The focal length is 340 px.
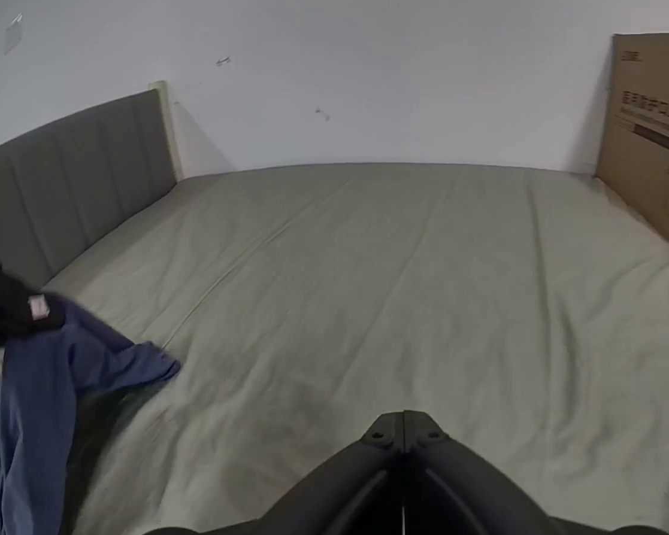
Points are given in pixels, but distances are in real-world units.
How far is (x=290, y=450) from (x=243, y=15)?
117.4 cm

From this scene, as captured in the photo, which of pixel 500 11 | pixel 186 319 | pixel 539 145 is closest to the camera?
pixel 186 319

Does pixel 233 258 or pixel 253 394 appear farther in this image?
pixel 233 258

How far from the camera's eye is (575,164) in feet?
2.930

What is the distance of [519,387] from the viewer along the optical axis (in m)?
0.306

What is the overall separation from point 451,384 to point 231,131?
110.3cm

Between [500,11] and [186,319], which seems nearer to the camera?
[186,319]

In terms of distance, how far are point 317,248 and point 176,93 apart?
0.942m

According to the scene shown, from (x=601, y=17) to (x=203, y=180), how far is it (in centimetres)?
142.0

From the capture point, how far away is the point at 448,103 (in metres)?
0.912

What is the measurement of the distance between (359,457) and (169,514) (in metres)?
0.291

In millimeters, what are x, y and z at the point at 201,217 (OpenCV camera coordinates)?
(-337, -124, 820)

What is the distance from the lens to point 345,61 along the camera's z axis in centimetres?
91.8

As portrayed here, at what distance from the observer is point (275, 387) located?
36.0 centimetres

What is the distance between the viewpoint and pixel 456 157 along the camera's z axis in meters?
0.993

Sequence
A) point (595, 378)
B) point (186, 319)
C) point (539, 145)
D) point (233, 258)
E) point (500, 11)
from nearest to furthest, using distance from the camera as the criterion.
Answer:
point (595, 378) → point (186, 319) → point (233, 258) → point (500, 11) → point (539, 145)

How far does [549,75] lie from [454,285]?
2.717ft

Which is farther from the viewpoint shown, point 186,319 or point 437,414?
point 186,319

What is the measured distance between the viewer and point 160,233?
0.775 meters

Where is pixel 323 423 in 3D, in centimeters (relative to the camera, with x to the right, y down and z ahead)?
(-1.6, 15.3, 31.5)

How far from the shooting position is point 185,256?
65.1 centimetres

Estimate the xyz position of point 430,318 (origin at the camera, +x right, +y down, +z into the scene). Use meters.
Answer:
(0.121, 0.066, 0.417)

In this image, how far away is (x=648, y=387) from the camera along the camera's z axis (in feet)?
0.835
